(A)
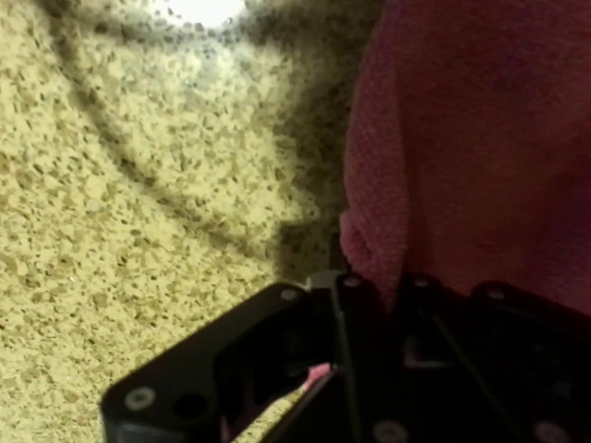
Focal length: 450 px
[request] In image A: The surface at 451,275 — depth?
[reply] 17.4cm
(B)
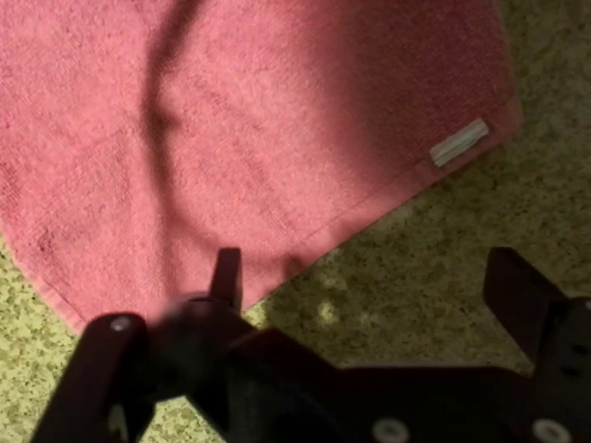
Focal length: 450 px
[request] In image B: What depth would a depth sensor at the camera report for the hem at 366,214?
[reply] 23.9cm
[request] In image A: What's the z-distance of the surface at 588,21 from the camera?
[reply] 14.0cm
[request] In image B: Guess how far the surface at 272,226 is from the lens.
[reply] 24.2cm
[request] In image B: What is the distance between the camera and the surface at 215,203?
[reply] 24.2cm
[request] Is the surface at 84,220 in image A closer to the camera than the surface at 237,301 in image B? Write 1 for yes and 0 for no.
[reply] 0
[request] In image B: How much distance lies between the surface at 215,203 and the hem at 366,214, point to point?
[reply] 8.1cm
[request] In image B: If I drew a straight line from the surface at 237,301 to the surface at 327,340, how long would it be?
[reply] 13.1cm
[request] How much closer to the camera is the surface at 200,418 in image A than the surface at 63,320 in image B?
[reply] 17.0cm
